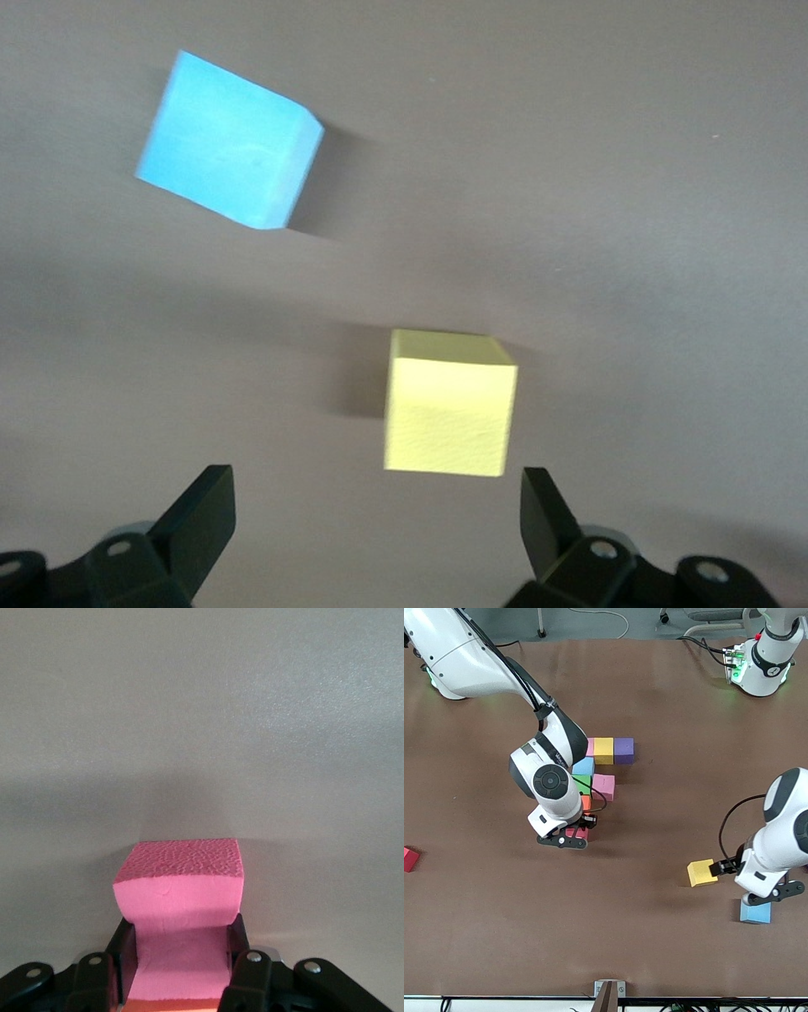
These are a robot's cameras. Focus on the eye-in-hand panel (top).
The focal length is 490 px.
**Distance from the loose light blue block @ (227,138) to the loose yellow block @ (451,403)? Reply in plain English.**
The estimated distance from the loose light blue block @ (227,138) to the loose yellow block @ (451,403) is 16.3 cm.

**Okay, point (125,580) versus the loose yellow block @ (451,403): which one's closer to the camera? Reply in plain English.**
Checking point (125,580) against the loose yellow block @ (451,403), the one with less depth is point (125,580).

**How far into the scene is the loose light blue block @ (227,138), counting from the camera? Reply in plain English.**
The loose light blue block @ (227,138) is at a depth of 22.0 cm.

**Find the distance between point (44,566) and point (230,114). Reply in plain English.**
The real-world distance between point (44,566) and point (230,114) is approximately 18.3 cm.

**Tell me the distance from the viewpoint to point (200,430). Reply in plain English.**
The z-distance from the camera to point (200,430) is 31.0 cm.

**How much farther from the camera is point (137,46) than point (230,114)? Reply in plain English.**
Along the depth axis, point (137,46) lies beyond point (230,114) by 4.8 cm.

